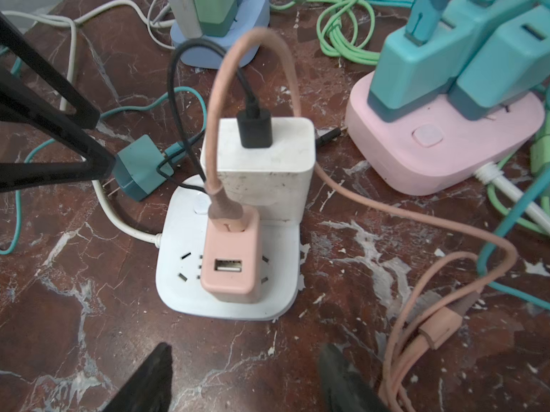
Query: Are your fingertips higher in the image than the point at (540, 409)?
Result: Yes.
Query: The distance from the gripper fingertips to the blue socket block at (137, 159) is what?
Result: 18.0 cm.
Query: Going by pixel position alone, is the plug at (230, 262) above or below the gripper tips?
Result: Above.
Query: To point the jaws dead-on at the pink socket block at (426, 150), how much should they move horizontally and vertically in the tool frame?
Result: Right: 12.3 cm, then up: 5.2 cm.
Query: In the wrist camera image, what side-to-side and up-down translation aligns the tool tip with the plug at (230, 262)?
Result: Left: 0.4 cm, then up: 1.9 cm.
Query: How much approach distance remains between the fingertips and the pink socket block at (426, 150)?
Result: 9.6 cm.
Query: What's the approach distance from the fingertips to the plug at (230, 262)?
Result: 2.9 cm.
